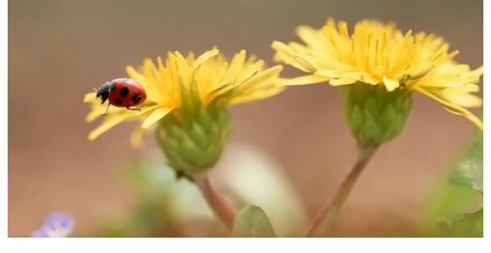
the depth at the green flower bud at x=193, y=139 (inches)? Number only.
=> 7.1
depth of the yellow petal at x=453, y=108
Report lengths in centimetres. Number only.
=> 17.5
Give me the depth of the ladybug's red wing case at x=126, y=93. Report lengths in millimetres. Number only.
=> 176
